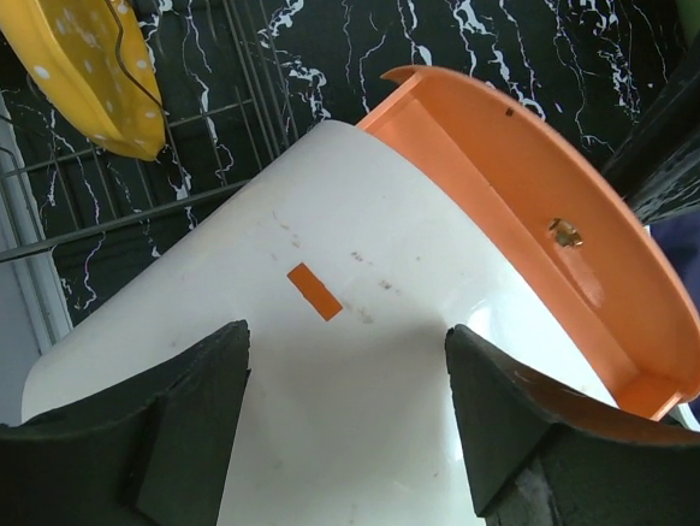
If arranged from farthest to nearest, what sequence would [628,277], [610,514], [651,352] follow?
[651,352]
[628,277]
[610,514]

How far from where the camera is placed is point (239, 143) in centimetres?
39.2

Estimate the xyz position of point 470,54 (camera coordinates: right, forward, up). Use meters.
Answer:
(0.110, 0.429, 0.189)

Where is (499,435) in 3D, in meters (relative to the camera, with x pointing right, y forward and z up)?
(0.032, 0.097, -0.036)

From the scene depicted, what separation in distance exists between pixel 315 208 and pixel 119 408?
0.328 ft

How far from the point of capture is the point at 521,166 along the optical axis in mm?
203

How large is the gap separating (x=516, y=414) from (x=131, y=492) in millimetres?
68

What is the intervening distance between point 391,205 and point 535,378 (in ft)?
0.259

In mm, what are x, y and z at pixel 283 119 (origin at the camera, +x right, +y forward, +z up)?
(-56, 398, 120)

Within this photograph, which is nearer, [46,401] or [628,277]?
[46,401]

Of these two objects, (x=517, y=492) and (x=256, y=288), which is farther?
(x=256, y=288)

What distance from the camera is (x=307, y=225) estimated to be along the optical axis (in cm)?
16.3

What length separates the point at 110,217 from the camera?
1.226 feet

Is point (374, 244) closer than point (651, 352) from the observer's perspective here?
Yes

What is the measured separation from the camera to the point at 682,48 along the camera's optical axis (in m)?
0.463

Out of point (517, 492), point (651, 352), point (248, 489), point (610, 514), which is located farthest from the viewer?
point (651, 352)

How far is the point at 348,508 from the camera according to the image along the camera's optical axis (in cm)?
14.1

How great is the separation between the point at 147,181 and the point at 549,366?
33.7 cm

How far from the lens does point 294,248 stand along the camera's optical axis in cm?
16.0

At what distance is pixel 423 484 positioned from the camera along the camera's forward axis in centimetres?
14.5

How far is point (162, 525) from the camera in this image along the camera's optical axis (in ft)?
0.269

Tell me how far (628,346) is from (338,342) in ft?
0.546

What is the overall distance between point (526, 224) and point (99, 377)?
19.5 cm
